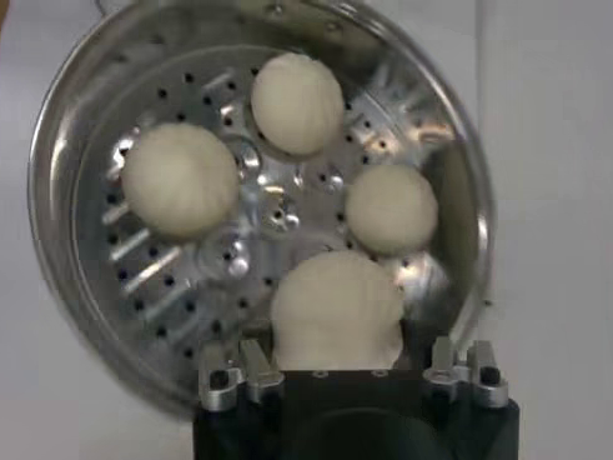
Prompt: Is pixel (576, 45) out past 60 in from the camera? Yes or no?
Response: No.

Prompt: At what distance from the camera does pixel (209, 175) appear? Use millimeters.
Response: 274 mm.

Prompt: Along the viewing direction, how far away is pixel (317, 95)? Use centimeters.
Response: 30.6 cm.

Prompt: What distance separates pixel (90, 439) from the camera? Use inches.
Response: 14.9 in.

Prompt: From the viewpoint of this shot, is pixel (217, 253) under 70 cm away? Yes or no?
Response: Yes.

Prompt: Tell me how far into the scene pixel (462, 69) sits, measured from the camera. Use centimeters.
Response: 61.6 cm.

